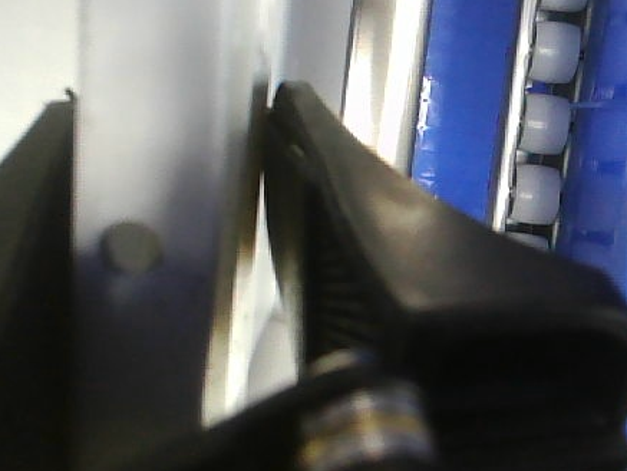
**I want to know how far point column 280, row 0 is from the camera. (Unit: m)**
0.108

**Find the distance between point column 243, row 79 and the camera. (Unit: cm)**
9.3

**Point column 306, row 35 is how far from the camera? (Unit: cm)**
26.4

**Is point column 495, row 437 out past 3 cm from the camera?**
Yep.

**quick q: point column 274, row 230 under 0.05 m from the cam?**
Nope.

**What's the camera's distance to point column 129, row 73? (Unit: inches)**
3.4

